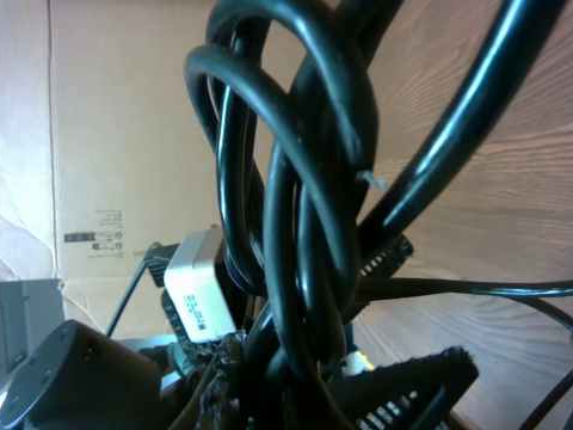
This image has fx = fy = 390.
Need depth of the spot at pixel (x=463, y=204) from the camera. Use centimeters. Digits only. 48.4
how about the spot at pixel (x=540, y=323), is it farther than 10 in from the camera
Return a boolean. True
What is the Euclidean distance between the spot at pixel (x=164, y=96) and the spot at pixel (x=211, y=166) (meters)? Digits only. 0.197
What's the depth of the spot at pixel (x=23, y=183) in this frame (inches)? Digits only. 33.8
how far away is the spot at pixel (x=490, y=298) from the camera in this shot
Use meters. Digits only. 0.448
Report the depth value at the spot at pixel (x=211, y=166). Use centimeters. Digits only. 91.7
